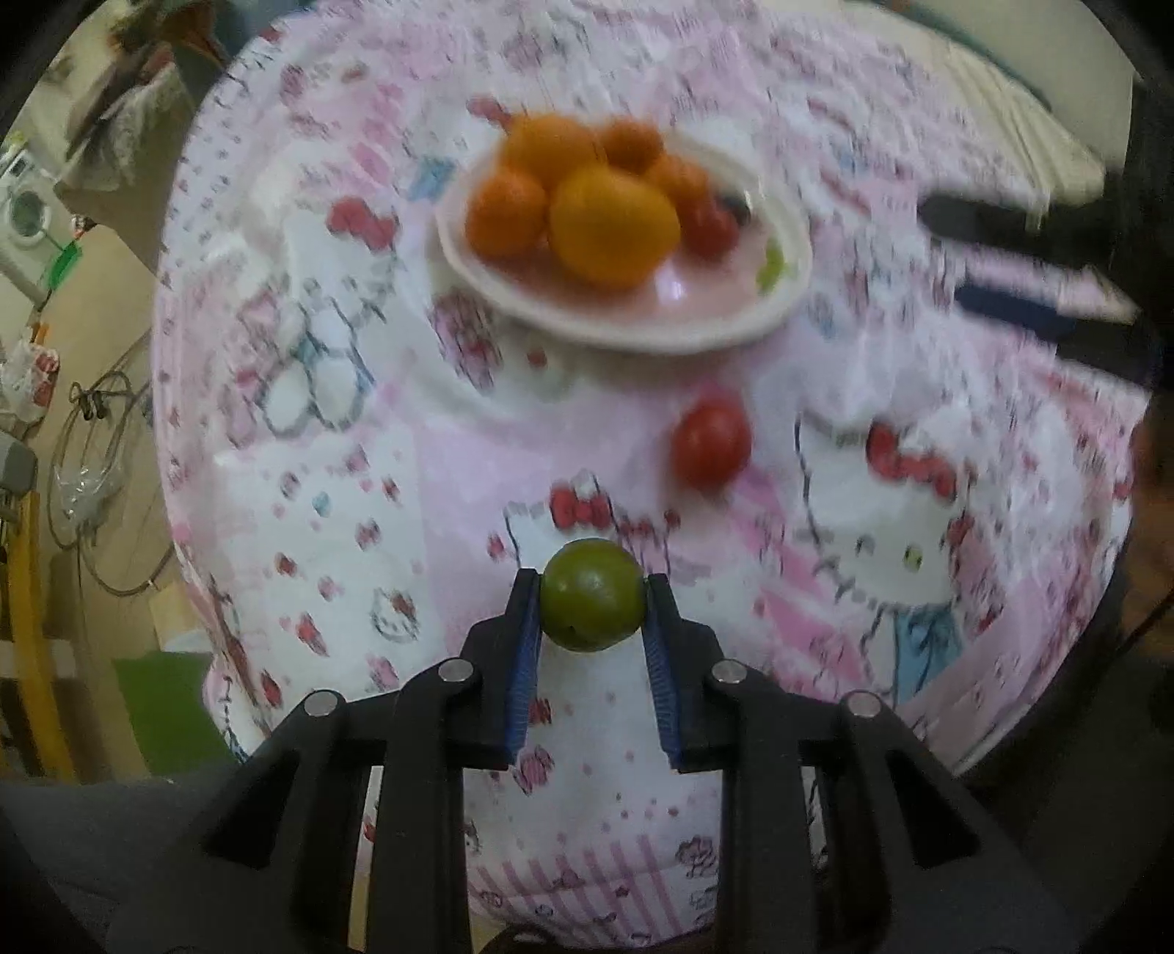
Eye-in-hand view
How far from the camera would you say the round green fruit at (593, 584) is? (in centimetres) 10.8 centimetres
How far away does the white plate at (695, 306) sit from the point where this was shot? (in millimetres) 209 millimetres
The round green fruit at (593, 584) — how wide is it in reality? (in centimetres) 2.6 centimetres
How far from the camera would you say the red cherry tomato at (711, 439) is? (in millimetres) 166 millimetres
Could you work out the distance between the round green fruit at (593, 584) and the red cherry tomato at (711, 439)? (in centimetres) 8.3 centimetres
